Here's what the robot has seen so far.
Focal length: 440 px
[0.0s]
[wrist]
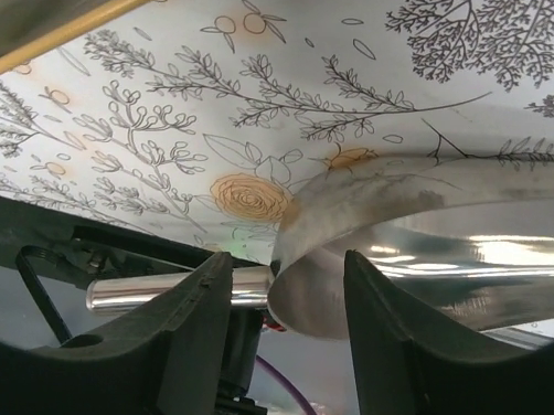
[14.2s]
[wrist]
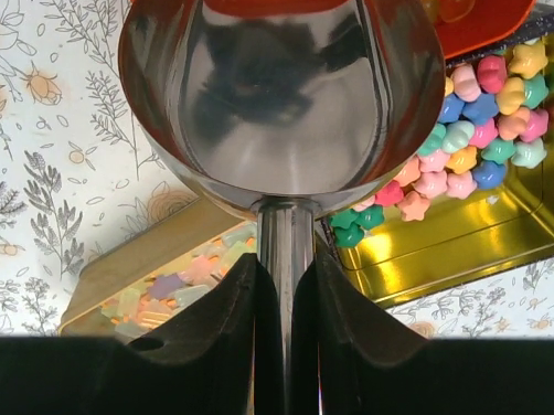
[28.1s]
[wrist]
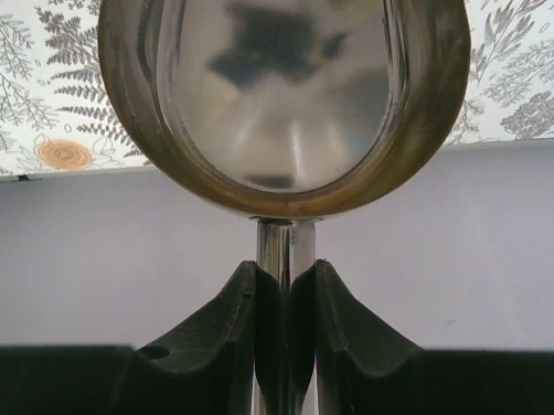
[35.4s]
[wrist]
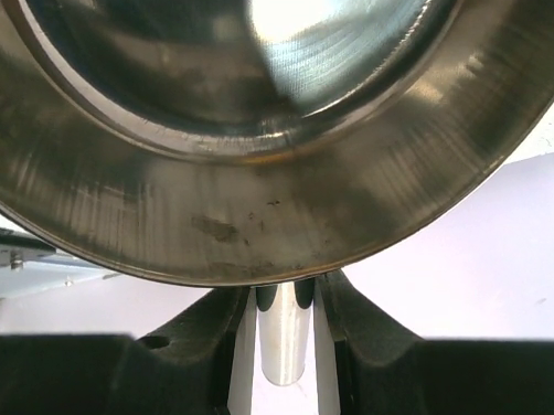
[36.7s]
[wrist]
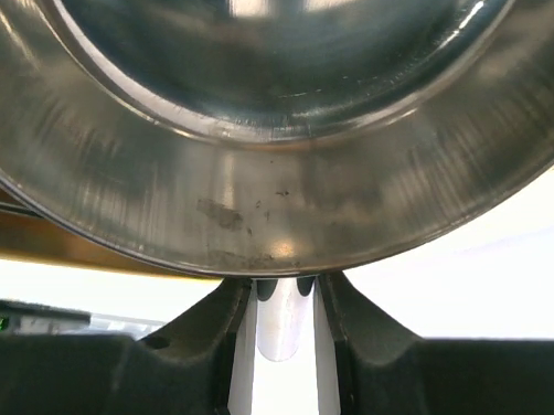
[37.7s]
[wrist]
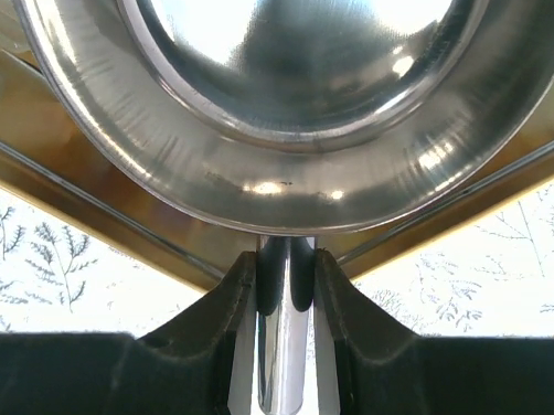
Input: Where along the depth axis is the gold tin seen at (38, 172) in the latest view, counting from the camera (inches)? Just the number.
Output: 5.2
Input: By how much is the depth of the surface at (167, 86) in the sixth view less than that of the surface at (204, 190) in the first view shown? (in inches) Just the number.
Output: 3.6
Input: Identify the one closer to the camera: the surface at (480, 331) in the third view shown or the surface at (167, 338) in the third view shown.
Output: surface at (167, 338) in the third view shown
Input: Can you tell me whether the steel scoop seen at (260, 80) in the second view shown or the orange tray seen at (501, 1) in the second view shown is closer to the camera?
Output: steel scoop
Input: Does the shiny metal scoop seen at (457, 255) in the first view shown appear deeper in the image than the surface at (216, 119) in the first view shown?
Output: yes
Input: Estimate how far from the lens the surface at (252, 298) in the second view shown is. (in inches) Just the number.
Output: 4.6
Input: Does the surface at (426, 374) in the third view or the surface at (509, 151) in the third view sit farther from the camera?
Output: surface at (509, 151) in the third view
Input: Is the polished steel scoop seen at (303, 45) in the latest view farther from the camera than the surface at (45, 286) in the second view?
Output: no
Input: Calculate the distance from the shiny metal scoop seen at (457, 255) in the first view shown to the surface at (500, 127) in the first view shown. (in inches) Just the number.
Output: 3.4
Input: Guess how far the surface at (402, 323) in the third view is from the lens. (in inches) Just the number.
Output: 14.7
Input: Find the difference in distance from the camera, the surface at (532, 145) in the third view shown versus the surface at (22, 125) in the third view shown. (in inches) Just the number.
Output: 4.3
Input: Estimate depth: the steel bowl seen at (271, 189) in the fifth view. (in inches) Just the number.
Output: 4.8
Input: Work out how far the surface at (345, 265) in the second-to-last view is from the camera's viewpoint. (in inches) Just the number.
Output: 4.4
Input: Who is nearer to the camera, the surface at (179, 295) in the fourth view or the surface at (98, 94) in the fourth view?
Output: surface at (98, 94) in the fourth view
